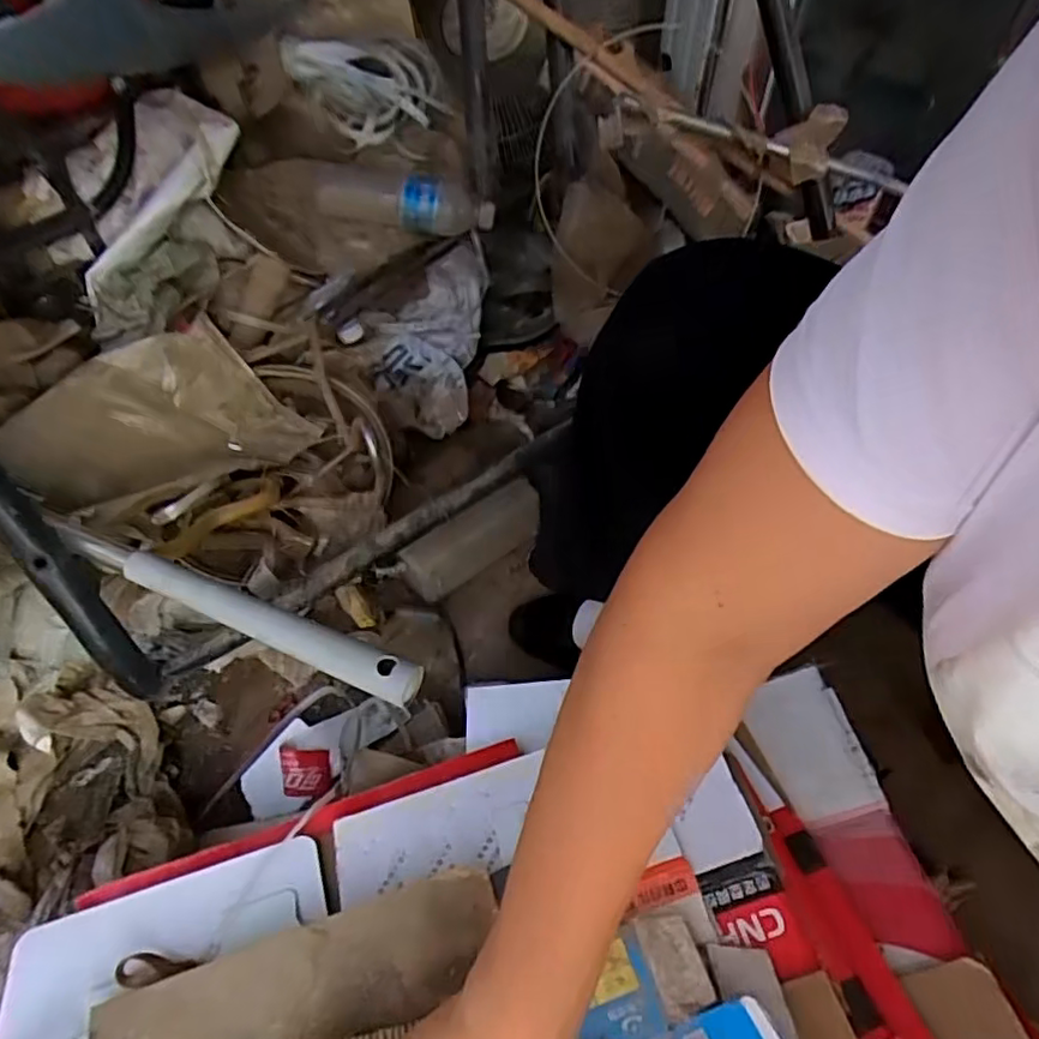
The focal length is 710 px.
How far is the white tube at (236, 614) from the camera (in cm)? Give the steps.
Edges: (50, 523), (423, 681)
Physical size ~ 30.7 cm
Apparent size = sqrt((423 - 50)**2 + (681 - 523)**2) = 405 px
Depth = focal length * physical size / apparent size = 710 * 30.7 / 405 = 53.8 cm
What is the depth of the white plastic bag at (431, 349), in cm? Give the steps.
Edges: (465, 239), (435, 439)
Physical size ~ 26.7 cm
Apparent size = sqrt((465 - 435)**2 + (439 - 239)**2) = 202 px
Depth = focal length * physical size / apparent size = 710 * 26.7 / 202 = 93.8 cm
